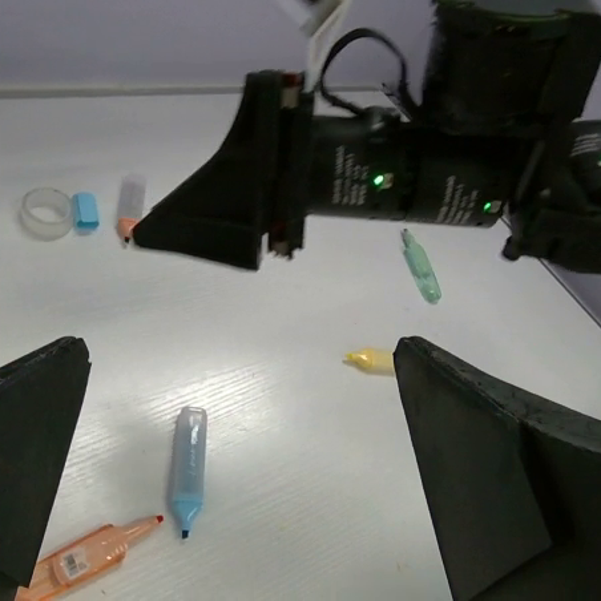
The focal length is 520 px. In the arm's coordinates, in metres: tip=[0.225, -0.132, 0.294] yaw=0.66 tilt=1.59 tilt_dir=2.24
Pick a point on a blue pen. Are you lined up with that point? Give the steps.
Blue pen: at (188, 476)
Going straight down, the gripper lands at: (119, 569)
Offset right in the image ≈ 0.041 m
Offset up in the image ≈ 0.068 m
Image right, in the arm's axes = (cos(yaw), sin(yaw)) = (cos(0.66), sin(0.66)) = (0.790, 0.613)
Image up, in the arm's axes = (-sin(yaw), cos(yaw)) = (-0.613, 0.790)
Move = offset right × image right + offset up × image up = 0.041 × (0.790, 0.613) + 0.068 × (-0.613, 0.790) = (-0.009, 0.079) m
New position = tip + move = (0.225, -0.132) + (-0.009, 0.079) = (0.216, -0.053) m
Length of the move = √((-0.009)² + 0.079²) = 0.080 m
Lined up (within 0.02 m)? 0.080 ≥ 0.02, so no
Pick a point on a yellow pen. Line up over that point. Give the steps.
Yellow pen: at (370, 359)
Going straight down, the gripper lands at: (119, 569)
Offset right in the image ≈ 0.221 m
Offset up in the image ≈ 0.210 m
Image right, in the arm's axes = (cos(yaw), sin(yaw)) = (cos(0.66), sin(0.66)) = (0.790, 0.613)
Image up, in the arm's axes = (-sin(yaw), cos(yaw)) = (-0.613, 0.790)
Move = offset right × image right + offset up × image up = 0.221 × (0.790, 0.613) + 0.210 × (-0.613, 0.790) = (0.046, 0.301) m
New position = tip + move = (0.225, -0.132) + (0.046, 0.301) = (0.271, 0.169) m
Length of the move = √(0.046² + 0.301²) = 0.304 m
Lined up before moving (within 0.02 m)? 0.304 ≥ 0.02, so no
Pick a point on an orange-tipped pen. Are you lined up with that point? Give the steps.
Orange-tipped pen: at (128, 208)
Going straight down, the gripper lands at: (119, 569)
Offset right in the image ≈ -0.049 m
Offset up in the image ≈ 0.346 m
Image right, in the arm's axes = (cos(yaw), sin(yaw)) = (cos(0.66), sin(0.66)) = (0.790, 0.613)
Image up, in the arm's axes = (-sin(yaw), cos(yaw)) = (-0.613, 0.790)
Move = offset right × image right + offset up × image up = -0.049 × (0.790, 0.613) + 0.346 × (-0.613, 0.790) = (-0.251, 0.243) m
New position = tip + move = (0.225, -0.132) + (-0.251, 0.243) = (-0.026, 0.111) m
Length of the move = √((-0.251)² + 0.243²) = 0.349 m
Lined up (within 0.02 m)? 0.349 ≥ 0.02, so no
